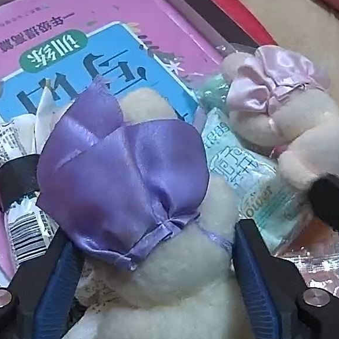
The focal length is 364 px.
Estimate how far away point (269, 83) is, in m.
0.173
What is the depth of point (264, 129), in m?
0.170
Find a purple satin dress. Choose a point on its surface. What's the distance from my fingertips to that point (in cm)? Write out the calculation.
Where the fingertips would meet: pixel (161, 228), depth ≈ 13.1 cm
Purple satin dress: pixel (136, 219), depth ≈ 9.5 cm
Ahead = object depth - fingertip depth = 9.5 - 13.1 = -3.6 cm
Right of the fingertips ≈ -0.7 cm
Down from the fingertips ≈ -1.2 cm
Straight-line distance = sqrt(ahead^2 + right^2 + down^2) = sqrt((-3.6)^2 + (-0.7)^2 + (-1.2)^2) = 3.9 cm
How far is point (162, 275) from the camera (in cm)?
9.7
